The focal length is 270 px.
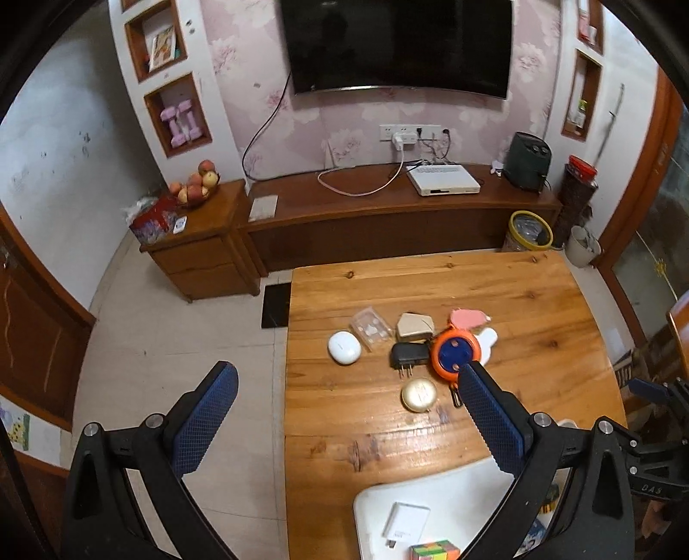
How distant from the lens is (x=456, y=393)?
0.347 meters

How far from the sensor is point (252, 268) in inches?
47.93

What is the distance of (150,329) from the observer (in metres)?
1.205

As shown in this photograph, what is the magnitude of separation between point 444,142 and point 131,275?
224.8cm

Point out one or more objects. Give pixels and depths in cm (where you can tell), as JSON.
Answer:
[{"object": "drawer cabinet", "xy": [203, 254], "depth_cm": 102.6}, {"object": "black plug adapter", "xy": [406, 356], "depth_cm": 36.7}, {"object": "gold round case", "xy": [419, 394], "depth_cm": 33.9}, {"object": "white oval case", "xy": [345, 348], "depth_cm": 38.5}, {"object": "white charger", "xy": [406, 524]}, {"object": "orange cable reel", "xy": [455, 353]}]

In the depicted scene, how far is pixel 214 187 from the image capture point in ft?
3.436

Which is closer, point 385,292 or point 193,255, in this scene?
point 385,292

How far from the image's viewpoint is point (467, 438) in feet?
1.000

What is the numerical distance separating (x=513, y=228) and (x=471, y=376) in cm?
125.0

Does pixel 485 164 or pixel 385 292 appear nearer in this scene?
pixel 385 292

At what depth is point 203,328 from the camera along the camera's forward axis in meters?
1.196

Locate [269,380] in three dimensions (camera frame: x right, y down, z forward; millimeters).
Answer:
(-315, 382, 1026)

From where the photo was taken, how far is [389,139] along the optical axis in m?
1.174

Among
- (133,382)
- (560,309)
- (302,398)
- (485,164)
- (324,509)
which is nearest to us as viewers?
(324,509)

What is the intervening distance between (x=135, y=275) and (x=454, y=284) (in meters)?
2.022

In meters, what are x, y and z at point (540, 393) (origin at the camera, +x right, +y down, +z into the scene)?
(0.321, 0.173, 0.323)

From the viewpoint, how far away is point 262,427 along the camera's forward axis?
90.5cm

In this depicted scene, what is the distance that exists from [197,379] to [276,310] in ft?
1.684
